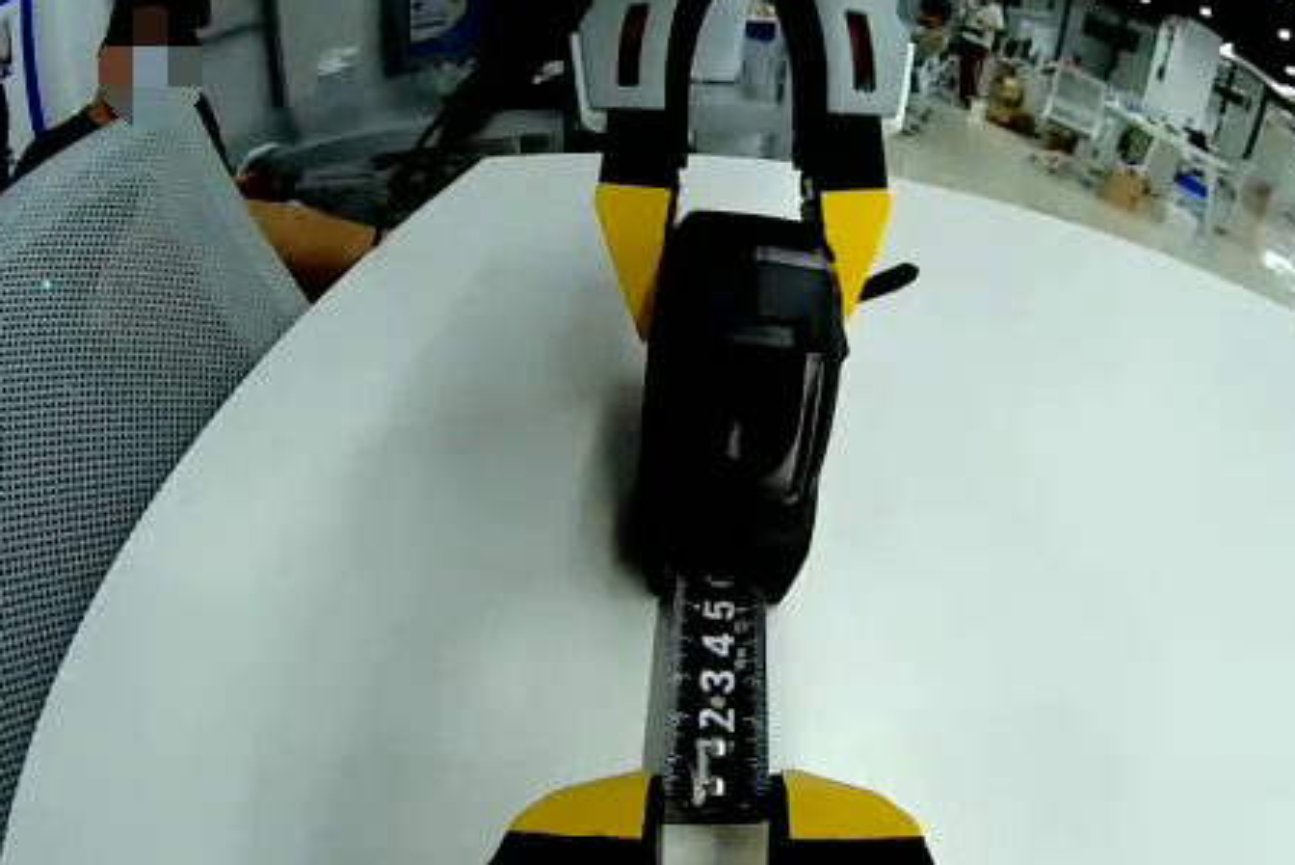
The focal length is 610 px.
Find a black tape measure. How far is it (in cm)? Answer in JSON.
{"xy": [715, 776], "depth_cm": 12.1}
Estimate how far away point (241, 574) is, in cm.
15.5
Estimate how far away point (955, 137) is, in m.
3.54
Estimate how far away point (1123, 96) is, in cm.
329.2
